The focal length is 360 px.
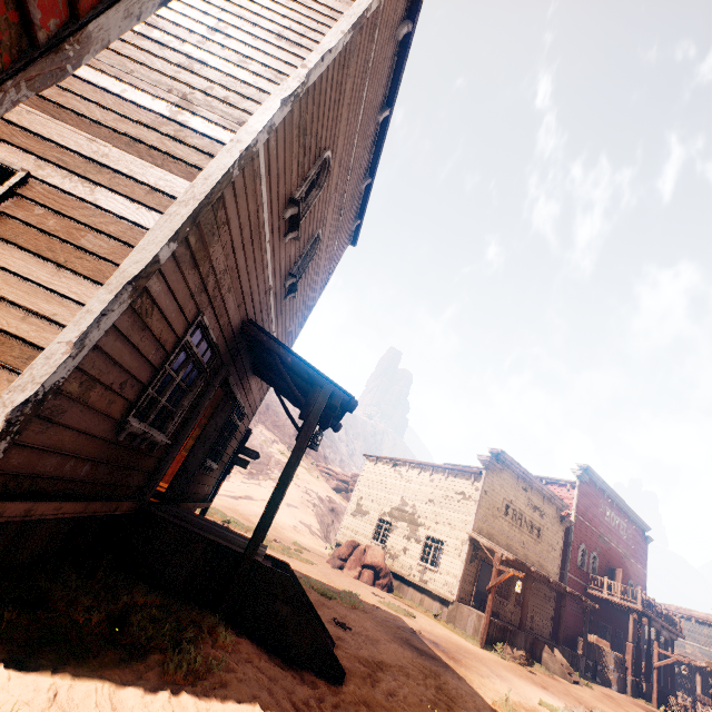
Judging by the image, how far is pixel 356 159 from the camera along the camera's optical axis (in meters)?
8.75

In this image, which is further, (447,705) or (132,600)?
(447,705)

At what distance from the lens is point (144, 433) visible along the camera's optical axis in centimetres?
423

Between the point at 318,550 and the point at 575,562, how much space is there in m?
17.9

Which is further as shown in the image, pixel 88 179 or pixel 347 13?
pixel 347 13

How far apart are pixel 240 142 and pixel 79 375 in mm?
2727

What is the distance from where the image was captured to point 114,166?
131 inches

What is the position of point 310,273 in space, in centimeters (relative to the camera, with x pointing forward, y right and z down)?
(952, -120, -222)

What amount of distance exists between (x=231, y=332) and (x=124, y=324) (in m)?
2.67

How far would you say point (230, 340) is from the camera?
588cm

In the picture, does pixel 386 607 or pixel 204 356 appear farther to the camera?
pixel 386 607

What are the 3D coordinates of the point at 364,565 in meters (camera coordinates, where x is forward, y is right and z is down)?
(18.38, 0.43, 10.82)

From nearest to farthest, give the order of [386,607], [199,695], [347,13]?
[199,695], [347,13], [386,607]

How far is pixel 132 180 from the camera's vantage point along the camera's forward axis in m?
3.34

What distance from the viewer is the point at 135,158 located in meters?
3.42

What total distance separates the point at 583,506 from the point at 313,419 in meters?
29.2

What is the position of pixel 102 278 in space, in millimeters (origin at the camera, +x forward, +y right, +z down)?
(2914, -2072, -633)

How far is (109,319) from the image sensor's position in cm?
288

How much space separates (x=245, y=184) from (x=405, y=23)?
6.30 meters

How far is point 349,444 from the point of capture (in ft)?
261

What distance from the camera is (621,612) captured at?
1107 inches

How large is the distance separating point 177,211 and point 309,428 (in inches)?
138

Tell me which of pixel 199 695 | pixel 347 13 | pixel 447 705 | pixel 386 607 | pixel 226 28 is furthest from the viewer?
pixel 386 607
